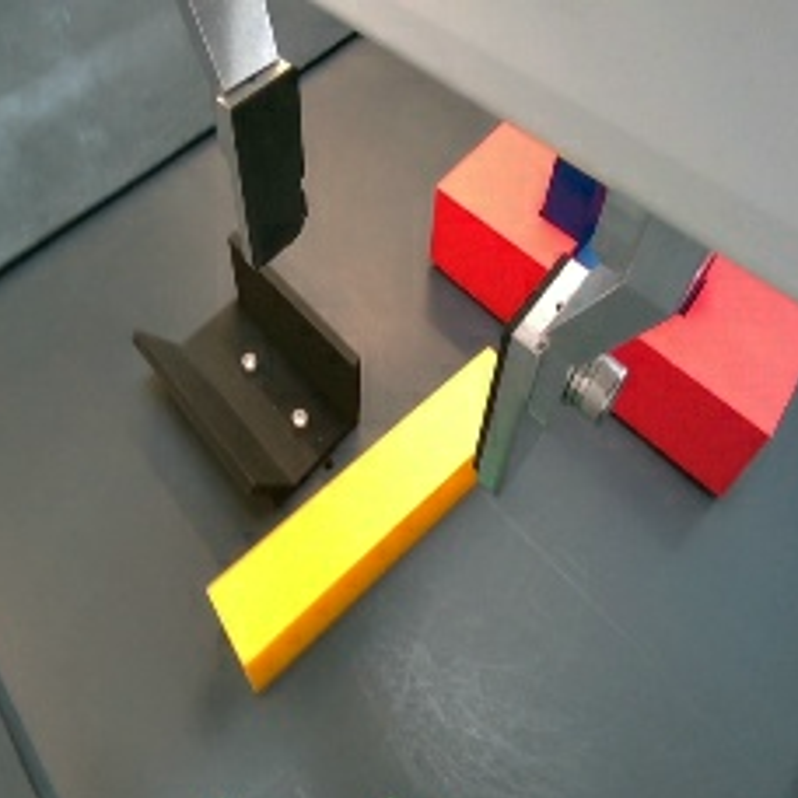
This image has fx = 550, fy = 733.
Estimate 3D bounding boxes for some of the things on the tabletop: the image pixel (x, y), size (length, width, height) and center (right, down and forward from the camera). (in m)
1. yellow rectangular block: [302, 575]; [0.193, 0.043, 0.037]; [-0.010, 0.056, 0.307] m
2. black metal bracket: [271, 390]; [0.121, 0.086, 0.048]; [-0.096, -0.003, 0.339] m

